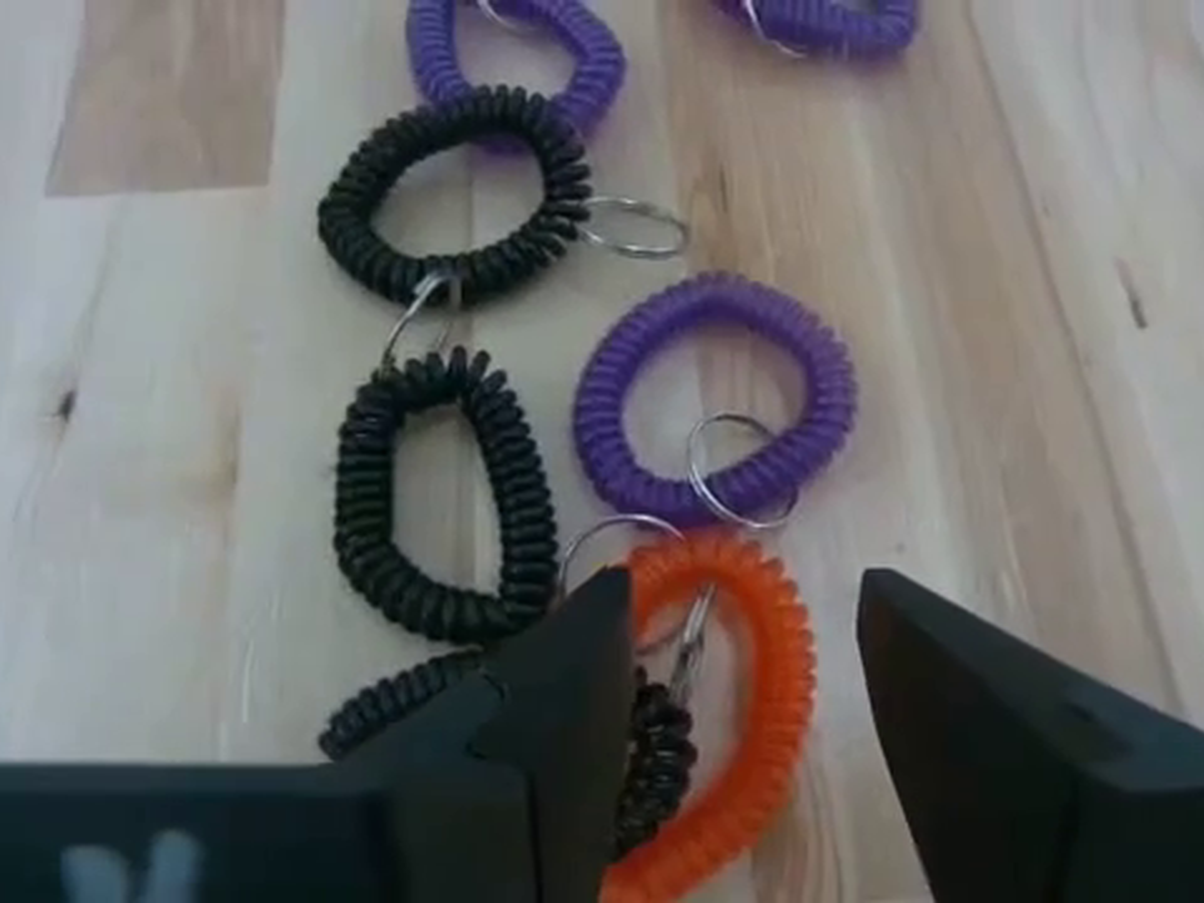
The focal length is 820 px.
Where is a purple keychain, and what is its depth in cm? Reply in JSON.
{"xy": [748, 487], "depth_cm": 14.8}
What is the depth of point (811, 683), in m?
0.138
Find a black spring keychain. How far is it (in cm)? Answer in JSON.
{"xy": [457, 615], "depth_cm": 13.9}
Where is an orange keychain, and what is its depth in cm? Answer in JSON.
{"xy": [675, 565], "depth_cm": 14.1}
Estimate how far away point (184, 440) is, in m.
0.153
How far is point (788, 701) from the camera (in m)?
0.135
